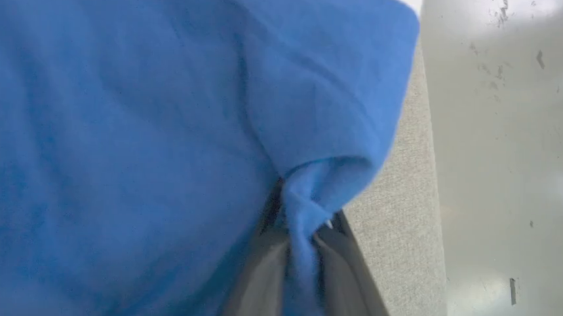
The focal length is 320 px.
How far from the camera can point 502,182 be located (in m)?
0.743

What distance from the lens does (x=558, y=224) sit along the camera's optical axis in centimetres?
82.6

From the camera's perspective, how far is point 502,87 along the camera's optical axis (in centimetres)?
77.4

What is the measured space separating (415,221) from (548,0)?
1.100 meters

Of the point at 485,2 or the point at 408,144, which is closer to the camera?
the point at 408,144

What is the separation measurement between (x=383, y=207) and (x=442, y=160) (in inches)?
22.02

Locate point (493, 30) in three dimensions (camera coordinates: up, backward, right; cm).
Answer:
(31.8, -77.8, 52.6)

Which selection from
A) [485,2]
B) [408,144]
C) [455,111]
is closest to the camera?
[408,144]

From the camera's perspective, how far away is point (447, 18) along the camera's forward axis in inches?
28.19

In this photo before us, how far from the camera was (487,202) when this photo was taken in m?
0.717

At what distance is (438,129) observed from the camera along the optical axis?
0.682 metres

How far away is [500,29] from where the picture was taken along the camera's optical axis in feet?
2.598

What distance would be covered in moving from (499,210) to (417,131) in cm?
67.9

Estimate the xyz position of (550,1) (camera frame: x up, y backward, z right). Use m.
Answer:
(0.461, -0.900, 0.792)

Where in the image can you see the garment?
(100,149)

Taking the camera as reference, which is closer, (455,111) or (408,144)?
(408,144)

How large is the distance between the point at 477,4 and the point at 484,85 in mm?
202

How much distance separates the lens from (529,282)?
2.520 feet
